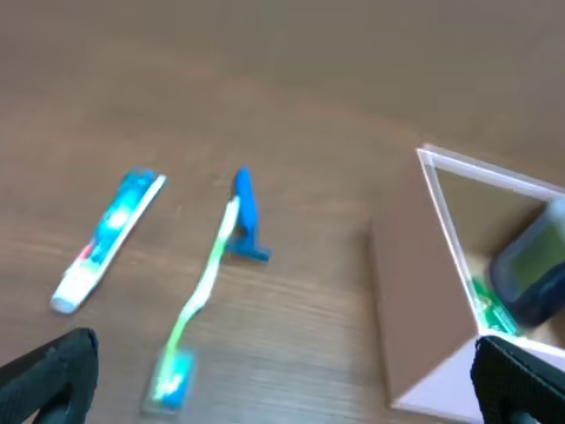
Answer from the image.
depth from camera for the point at 1,252 -> The camera is 0.269 metres from the point at 1,252.
I'm trying to tell which is farther from the camera, the point at 390,402 or the point at 479,384. -> That would be the point at 390,402.
distance camera the point at 381,289 -> I'd say 0.331 metres.
